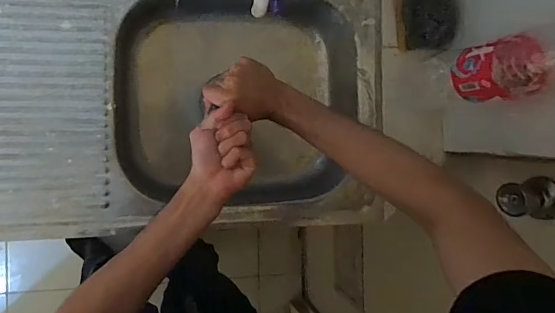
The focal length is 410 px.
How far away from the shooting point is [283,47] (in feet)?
2.553

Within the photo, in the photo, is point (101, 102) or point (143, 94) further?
point (143, 94)

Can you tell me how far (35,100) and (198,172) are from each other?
28.7 centimetres

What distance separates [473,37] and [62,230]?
76.4 centimetres

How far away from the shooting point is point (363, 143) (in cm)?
52.2

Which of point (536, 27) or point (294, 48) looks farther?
point (294, 48)

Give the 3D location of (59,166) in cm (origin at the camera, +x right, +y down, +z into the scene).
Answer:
(-33.0, 1.5, 57.6)

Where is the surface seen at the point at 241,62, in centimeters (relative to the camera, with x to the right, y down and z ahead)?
(-5.0, -12.6, 54.0)

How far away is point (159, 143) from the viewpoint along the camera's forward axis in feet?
2.402

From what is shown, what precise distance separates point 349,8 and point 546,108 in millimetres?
317

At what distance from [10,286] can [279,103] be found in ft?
4.391

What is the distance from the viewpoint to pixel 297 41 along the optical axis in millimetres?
775

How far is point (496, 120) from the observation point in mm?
663

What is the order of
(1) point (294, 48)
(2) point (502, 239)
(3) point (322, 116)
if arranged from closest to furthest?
(2) point (502, 239) < (3) point (322, 116) < (1) point (294, 48)

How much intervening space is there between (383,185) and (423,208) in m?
0.050

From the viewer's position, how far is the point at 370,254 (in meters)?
1.157

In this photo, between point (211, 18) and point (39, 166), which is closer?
point (39, 166)

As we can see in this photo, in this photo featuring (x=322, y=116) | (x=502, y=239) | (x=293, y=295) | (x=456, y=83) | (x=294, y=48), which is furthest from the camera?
(x=293, y=295)

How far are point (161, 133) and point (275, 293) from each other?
101.8cm

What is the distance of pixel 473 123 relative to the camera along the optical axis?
69.9cm

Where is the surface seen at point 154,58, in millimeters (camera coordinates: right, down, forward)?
(-224, -176, 701)

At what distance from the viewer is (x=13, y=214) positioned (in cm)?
55.9

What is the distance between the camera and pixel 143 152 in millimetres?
710
